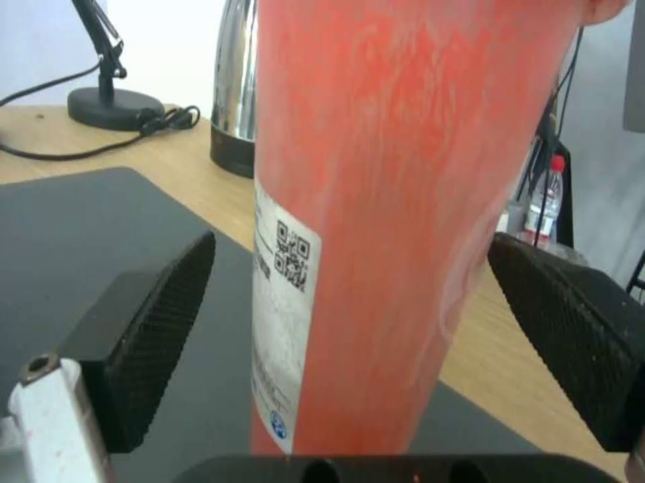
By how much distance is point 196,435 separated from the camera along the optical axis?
0.17m

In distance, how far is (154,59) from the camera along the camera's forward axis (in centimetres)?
82.2

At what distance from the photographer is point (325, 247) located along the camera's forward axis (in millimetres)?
75

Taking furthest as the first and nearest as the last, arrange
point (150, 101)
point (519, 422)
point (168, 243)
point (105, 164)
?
1. point (150, 101)
2. point (105, 164)
3. point (168, 243)
4. point (519, 422)

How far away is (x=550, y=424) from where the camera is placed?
0.24m

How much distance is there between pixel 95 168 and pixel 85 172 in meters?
0.02

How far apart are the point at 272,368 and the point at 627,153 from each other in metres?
2.57

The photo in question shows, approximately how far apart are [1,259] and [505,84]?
33.5cm

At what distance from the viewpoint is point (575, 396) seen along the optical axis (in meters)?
0.09

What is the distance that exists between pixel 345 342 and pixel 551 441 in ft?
0.75

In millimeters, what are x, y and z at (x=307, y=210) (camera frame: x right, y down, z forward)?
(-4, -5, 74)

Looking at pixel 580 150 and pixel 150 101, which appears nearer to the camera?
pixel 150 101

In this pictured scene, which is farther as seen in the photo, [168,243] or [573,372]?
[168,243]

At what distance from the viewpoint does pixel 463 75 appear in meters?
0.06

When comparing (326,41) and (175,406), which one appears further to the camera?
(175,406)

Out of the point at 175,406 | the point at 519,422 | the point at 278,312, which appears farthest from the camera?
the point at 519,422

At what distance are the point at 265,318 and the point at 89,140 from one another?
0.52 meters

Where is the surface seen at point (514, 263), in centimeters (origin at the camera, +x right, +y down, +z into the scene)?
(6.6, 0.6, 11.2)

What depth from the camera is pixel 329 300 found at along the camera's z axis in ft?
0.26

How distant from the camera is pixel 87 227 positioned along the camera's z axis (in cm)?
30.0

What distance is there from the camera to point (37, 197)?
0.32 m

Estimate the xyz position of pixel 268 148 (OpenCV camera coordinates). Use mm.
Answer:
(-14, -17, 80)

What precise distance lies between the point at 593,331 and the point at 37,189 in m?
0.44
